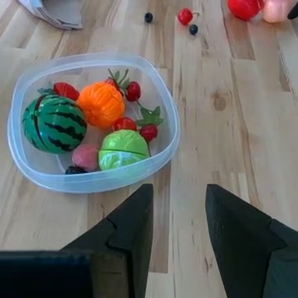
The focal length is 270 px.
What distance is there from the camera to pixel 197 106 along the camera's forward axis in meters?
0.356

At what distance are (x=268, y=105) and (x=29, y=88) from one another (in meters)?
0.324

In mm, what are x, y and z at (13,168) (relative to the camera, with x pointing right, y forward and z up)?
(-145, 293, -21)

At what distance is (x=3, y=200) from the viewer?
10.76 inches

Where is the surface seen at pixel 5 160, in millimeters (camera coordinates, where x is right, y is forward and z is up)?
(-157, 298, -12)

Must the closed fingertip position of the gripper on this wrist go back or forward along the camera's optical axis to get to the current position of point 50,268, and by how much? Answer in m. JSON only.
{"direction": "back", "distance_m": 0.073}

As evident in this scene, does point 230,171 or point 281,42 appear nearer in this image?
point 230,171

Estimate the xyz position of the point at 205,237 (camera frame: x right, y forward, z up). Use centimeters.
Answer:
(5.7, 26.3, -8.8)

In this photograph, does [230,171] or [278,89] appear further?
[278,89]

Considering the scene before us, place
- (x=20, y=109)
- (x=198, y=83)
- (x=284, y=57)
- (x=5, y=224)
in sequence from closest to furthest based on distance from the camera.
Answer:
(x=5, y=224)
(x=20, y=109)
(x=198, y=83)
(x=284, y=57)

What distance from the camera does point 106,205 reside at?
10.87 inches

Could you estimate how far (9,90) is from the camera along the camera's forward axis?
1.158 feet

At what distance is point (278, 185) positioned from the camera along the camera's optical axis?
11.79 inches

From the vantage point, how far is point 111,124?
1.007ft

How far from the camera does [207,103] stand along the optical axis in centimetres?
36.1

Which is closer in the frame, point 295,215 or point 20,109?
point 295,215

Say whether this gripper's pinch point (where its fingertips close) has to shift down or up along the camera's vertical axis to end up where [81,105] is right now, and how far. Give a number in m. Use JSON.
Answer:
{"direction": "up", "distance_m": 0.068}

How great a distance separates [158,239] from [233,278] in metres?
0.190

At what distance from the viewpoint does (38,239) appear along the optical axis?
255 millimetres

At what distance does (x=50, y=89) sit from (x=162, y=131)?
143 mm

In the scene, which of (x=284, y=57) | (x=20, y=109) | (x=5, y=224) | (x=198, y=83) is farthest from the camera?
(x=284, y=57)

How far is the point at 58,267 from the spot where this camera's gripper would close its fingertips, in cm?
7.8

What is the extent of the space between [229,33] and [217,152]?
9.76 inches

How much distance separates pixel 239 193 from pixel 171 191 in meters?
0.075

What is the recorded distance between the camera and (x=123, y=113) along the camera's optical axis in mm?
339

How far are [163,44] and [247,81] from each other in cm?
14.4

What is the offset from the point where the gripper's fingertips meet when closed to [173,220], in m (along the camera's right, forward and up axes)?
(0.010, 0.162, -0.053)
